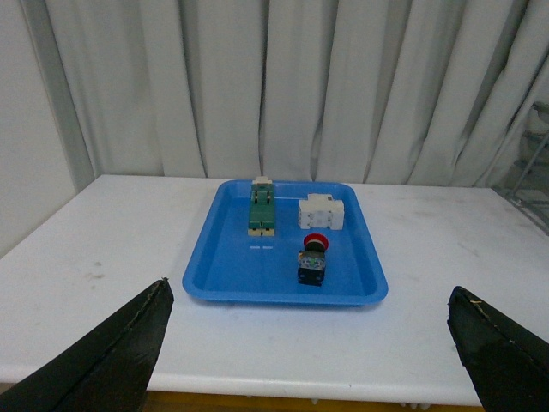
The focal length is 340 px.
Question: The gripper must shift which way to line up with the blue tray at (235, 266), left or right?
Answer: left

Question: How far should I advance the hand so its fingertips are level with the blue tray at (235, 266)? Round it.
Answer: about 13 in

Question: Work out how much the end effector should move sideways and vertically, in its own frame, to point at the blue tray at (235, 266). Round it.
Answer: 3 in to the left, 10 in down

